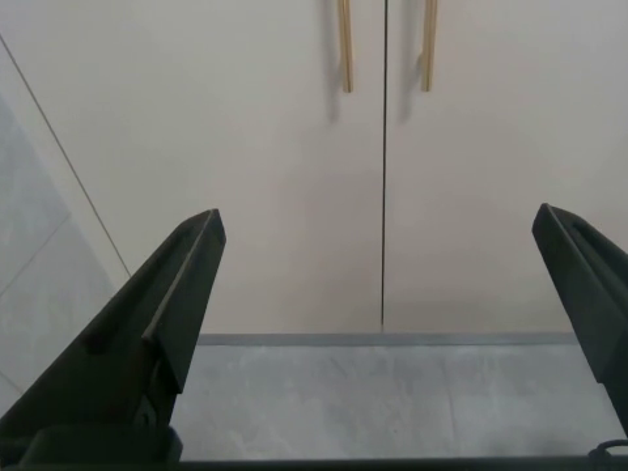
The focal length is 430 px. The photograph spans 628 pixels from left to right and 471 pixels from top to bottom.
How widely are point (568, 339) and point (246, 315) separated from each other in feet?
1.98

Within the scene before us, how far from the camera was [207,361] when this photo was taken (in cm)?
85.0

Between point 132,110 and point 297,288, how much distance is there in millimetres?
338

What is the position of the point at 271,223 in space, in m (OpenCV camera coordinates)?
(-0.058, -0.017, 0.591)

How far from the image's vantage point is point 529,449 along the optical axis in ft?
2.19

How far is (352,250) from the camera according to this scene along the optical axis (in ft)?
2.01

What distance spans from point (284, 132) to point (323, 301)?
0.30 meters

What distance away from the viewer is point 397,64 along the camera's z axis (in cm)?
43.4

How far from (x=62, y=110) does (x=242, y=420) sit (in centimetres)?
55.8

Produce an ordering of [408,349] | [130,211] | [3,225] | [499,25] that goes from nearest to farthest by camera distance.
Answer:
[499,25], [3,225], [130,211], [408,349]

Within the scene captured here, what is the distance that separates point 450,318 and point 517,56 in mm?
425

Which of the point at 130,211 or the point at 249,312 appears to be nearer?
the point at 130,211

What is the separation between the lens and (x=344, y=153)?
1.666 ft

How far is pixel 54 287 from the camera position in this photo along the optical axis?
0.58 metres

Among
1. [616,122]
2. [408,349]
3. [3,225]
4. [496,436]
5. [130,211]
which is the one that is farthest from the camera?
[408,349]

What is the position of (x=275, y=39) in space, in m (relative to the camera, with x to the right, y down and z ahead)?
(-0.038, -0.196, 0.431)

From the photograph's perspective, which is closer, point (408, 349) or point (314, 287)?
point (314, 287)

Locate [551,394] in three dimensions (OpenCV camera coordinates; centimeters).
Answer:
(42.9, 28.8, 72.5)

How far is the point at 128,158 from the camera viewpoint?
0.54 metres

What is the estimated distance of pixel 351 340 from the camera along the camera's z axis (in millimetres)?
837

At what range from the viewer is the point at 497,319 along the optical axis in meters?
0.69

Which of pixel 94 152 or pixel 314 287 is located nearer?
pixel 94 152

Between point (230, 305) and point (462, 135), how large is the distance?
454 mm
